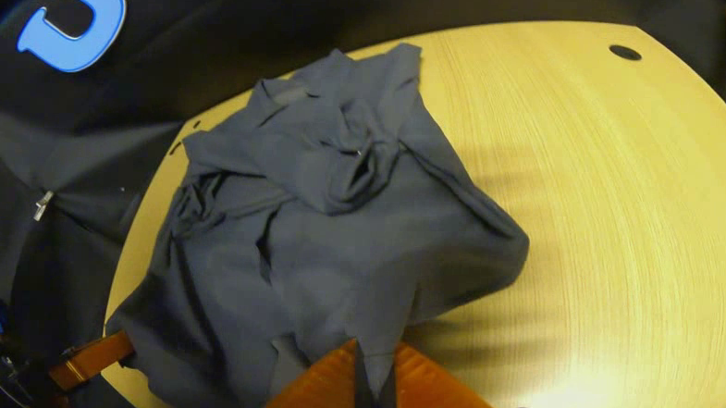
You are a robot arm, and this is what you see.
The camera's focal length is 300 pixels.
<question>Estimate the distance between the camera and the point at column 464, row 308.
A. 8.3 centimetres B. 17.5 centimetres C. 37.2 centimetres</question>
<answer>B</answer>
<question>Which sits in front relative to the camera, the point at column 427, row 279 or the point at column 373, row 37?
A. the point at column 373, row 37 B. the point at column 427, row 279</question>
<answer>B</answer>
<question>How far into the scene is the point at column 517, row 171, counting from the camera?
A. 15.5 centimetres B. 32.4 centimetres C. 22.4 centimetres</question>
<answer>C</answer>
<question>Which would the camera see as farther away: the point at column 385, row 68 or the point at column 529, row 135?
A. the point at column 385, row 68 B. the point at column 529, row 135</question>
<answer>A</answer>
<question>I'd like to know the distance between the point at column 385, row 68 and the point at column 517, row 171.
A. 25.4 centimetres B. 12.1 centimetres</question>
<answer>A</answer>
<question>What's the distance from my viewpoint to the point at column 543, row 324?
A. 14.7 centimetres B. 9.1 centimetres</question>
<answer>A</answer>
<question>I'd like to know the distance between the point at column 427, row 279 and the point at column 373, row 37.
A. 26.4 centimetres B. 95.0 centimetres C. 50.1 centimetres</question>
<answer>C</answer>
